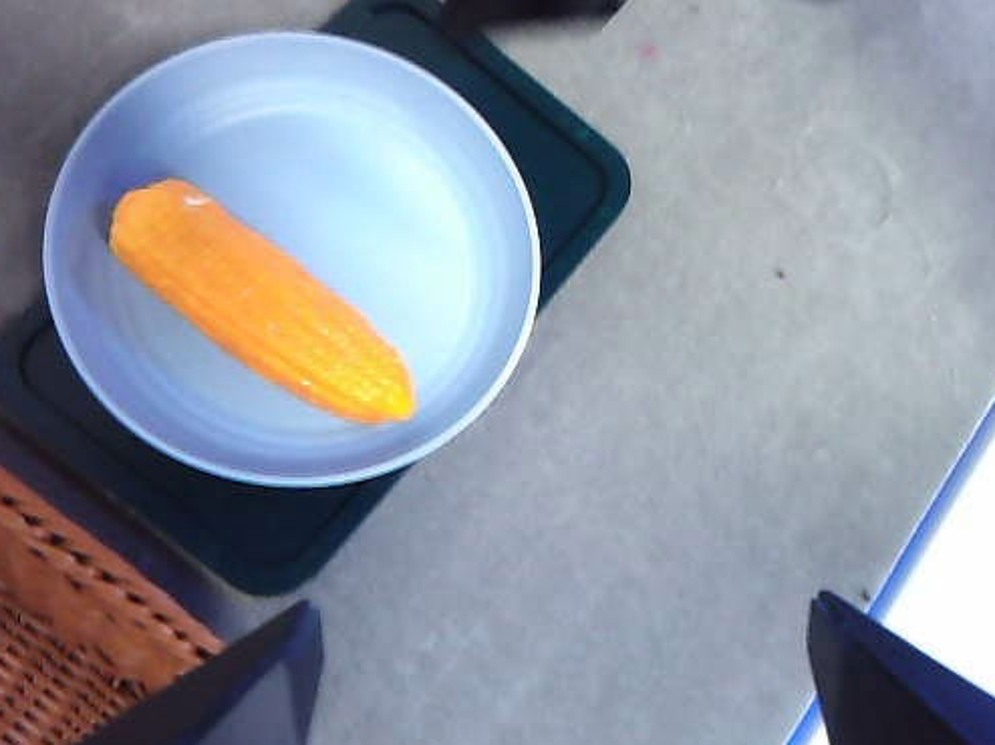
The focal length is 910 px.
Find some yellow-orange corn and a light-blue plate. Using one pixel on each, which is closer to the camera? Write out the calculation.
Yellow-orange corn: at (262, 303), depth ≈ 36.8 cm
Light-blue plate: at (415, 160), depth ≈ 43.9 cm
Compare the depths: 36.8 < 43.9
Closer: yellow-orange corn
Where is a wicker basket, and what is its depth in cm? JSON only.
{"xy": [11, 605], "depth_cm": 35.8}
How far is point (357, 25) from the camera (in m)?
0.452
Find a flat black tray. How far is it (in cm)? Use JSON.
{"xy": [575, 160], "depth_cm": 45.7}
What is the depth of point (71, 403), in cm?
38.5
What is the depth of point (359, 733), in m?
0.383
